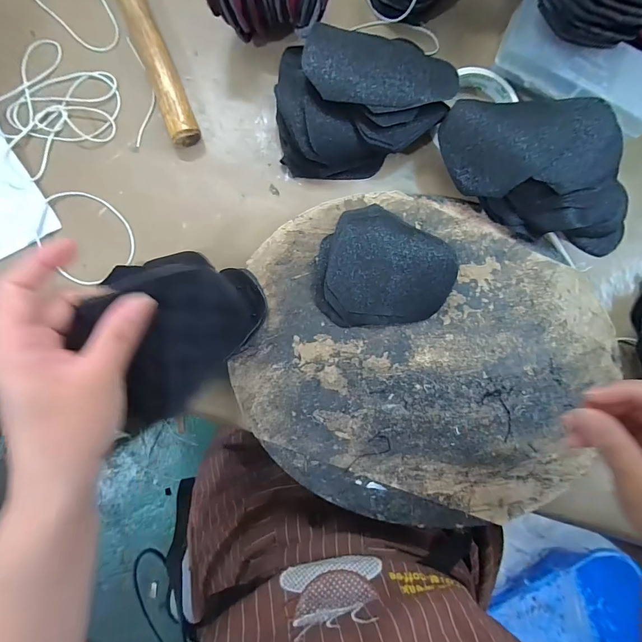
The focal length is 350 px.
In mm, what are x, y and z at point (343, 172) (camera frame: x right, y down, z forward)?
(21, -140, 328)

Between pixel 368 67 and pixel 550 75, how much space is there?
172mm

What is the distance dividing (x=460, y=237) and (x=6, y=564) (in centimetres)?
38.6

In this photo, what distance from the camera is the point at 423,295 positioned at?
30.1 centimetres

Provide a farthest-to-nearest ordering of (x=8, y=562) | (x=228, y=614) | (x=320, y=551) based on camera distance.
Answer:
(x=320, y=551) > (x=228, y=614) > (x=8, y=562)

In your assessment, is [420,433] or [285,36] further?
[285,36]

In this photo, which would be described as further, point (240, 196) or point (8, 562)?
point (240, 196)

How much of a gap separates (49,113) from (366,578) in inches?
18.70

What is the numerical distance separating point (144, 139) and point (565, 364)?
43.6 centimetres

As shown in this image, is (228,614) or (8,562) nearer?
(8,562)

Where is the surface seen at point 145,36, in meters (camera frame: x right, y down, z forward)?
(-0.152, -0.246, 0.302)

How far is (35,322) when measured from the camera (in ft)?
0.637

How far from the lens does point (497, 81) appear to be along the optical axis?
33.3cm

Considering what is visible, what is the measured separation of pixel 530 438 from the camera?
31.2 centimetres

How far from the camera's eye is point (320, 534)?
319 millimetres

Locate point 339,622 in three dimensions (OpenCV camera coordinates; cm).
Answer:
(1.2, 19.7, 22.8)

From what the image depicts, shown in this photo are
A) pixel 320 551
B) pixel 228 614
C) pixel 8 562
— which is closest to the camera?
pixel 8 562

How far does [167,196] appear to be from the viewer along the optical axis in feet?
1.030

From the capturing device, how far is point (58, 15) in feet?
1.015

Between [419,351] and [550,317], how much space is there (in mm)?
131

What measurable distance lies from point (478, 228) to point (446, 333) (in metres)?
0.104

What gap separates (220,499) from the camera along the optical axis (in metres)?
0.393

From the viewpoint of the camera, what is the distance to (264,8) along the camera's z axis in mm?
296
